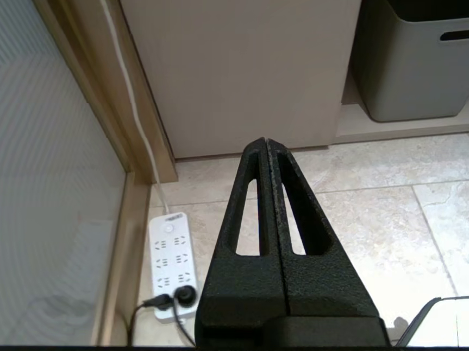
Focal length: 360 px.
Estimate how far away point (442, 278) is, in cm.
71.9
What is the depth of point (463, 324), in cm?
44.4
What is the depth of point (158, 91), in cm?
74.5
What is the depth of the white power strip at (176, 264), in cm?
74.5
